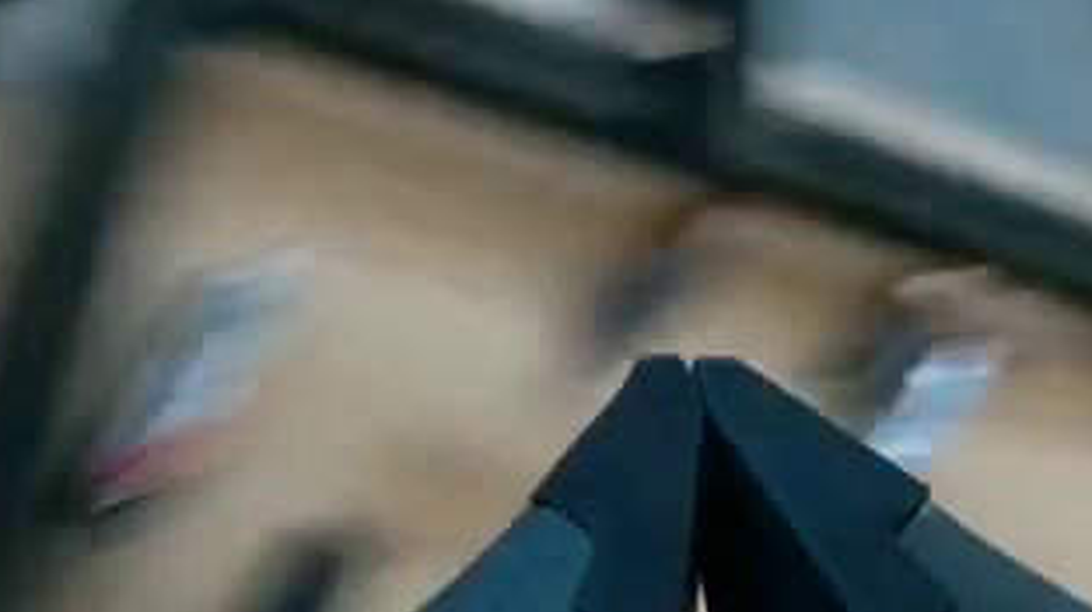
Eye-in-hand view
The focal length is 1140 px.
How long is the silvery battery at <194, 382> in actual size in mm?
54 mm

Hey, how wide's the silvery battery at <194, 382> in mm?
19 mm

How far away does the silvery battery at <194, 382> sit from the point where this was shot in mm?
202 mm

